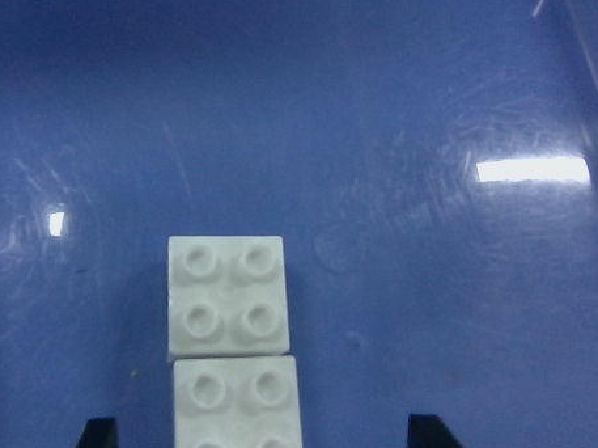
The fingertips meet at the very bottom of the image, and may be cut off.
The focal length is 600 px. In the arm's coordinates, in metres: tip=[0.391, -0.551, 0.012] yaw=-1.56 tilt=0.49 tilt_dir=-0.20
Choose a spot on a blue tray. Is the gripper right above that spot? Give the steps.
Blue tray: pixel (391, 91)
Going straight down, the gripper lands at: (262, 446)
Error right in the picture ≈ 0.052 m
Error up in the picture ≈ 0.115 m
Picture right, in the arm's axes = (cos(yaw), sin(yaw)) = (cos(-1.56), sin(-1.56)) = (0.011, -1.000)
Picture up, in the arm's axes = (-sin(yaw), cos(yaw)) = (1.000, 0.011)
Move = error right · picture right + error up · picture up = 0.052 · (0.011, -1.000) + 0.115 · (1.000, 0.011) = (0.116, -0.051) m
Goal = tip + move = (0.391, -0.551) + (0.116, -0.051) = (0.507, -0.602) m
Length of the move = √(0.116² + (-0.051)²) = 0.127 m
Lined up (within 0.02 m)? 0.127 ≥ 0.02, so no
